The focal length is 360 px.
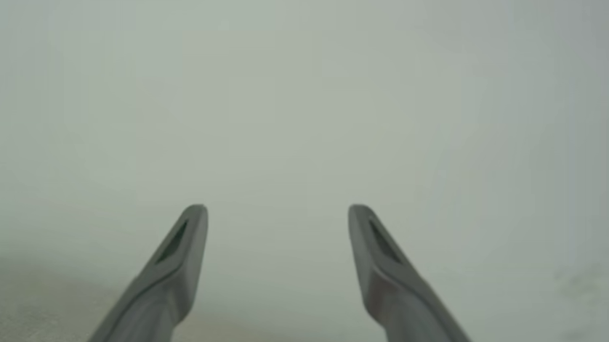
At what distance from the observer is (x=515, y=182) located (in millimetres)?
542

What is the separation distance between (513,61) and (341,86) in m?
0.239

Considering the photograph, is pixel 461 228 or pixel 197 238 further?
pixel 461 228

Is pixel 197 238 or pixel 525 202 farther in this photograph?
pixel 525 202

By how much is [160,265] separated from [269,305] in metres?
0.596

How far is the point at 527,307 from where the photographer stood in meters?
0.561

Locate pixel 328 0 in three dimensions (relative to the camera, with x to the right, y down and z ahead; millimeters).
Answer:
(35, -258, 554)

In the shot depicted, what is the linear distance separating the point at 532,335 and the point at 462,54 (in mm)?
448

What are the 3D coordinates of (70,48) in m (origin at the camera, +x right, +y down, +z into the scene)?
(-0.435, -0.230, 0.630)

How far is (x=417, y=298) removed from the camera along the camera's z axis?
0.254 feet

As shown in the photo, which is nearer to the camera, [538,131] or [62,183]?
[538,131]

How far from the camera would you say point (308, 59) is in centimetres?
56.8

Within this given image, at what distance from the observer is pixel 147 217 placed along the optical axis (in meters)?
0.648

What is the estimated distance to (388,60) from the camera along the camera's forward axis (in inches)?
21.70

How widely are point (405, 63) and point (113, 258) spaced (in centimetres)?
64.0

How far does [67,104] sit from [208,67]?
299 mm

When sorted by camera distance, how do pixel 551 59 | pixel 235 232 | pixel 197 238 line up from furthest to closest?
pixel 235 232 → pixel 551 59 → pixel 197 238

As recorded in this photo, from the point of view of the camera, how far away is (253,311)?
63.7 centimetres

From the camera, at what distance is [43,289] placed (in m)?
0.441

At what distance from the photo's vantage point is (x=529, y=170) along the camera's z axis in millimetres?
538

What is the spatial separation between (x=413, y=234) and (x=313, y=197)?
0.558 ft

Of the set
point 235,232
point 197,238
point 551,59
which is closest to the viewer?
point 197,238

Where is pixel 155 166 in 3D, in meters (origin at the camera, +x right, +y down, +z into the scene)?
(-0.273, -0.010, 0.631)
